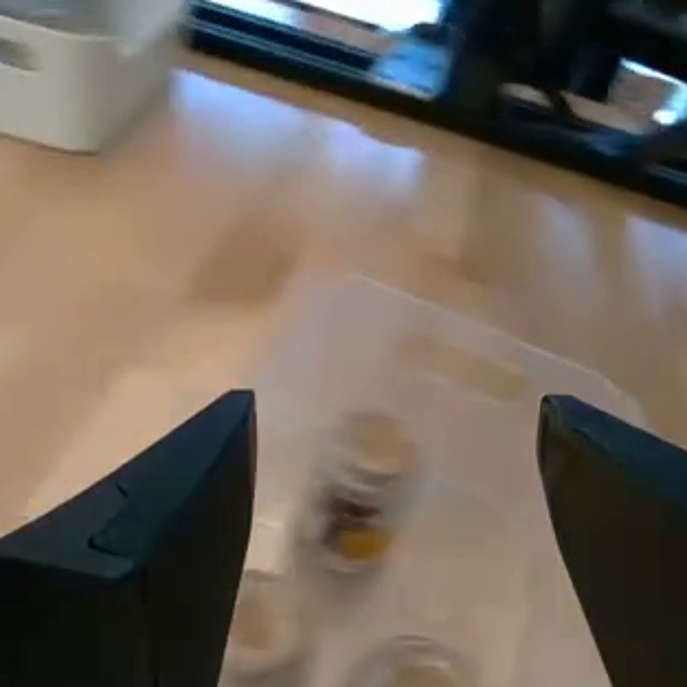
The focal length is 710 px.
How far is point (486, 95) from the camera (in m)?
0.587
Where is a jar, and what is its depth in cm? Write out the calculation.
Location: (365, 472)
Opposite edges: (314, 479), (408, 503)
Span in pixels = sqrt((408 - 314)^2 + (503 - 479)^2) = 97 px
Actual span: about 3.5 cm
Depth = focal length * actual span / span in pixels = 710 * 3.5 / 97 = 25.6 cm
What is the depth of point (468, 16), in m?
0.555
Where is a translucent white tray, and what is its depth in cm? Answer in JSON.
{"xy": [468, 589], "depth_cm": 28.5}
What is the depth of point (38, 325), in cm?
34.5
